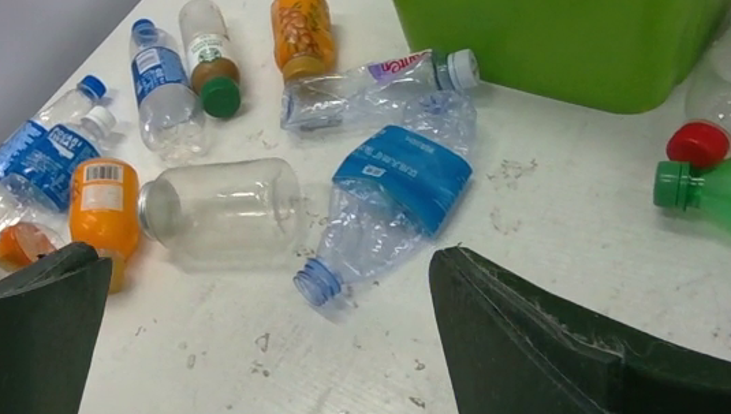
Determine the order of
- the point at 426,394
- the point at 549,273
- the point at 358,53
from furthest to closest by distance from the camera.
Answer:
the point at 358,53 > the point at 549,273 > the point at 426,394

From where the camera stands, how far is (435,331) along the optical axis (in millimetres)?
417

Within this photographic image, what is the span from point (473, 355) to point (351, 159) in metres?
0.352

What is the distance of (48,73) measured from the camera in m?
0.752

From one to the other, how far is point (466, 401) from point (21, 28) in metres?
0.787

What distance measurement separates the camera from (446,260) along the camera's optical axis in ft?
0.469

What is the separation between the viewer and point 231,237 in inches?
18.93

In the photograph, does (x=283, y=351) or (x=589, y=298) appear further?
(x=283, y=351)

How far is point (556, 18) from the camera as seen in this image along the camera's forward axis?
1.436ft

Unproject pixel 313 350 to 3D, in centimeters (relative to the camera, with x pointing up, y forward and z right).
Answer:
(-10.3, 42.9, -3.8)

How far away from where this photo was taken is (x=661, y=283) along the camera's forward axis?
0.401 meters

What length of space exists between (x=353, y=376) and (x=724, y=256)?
245mm

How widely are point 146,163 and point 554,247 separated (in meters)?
0.397

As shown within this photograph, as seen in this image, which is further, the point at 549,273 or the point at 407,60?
the point at 407,60

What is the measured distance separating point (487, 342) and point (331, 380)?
31.3cm

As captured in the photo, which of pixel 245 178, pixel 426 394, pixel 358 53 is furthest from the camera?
pixel 358 53

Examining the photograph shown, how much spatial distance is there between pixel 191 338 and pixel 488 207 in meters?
0.250

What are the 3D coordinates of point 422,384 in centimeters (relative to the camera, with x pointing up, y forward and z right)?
(-11.4, 39.7, 3.5)

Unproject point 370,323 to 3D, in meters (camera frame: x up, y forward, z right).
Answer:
(-0.082, 0.431, 0.002)

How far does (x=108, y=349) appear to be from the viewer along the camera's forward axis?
18.50 inches

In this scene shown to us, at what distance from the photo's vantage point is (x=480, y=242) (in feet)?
1.471

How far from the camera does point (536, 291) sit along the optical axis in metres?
0.114

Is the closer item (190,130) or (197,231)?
(197,231)
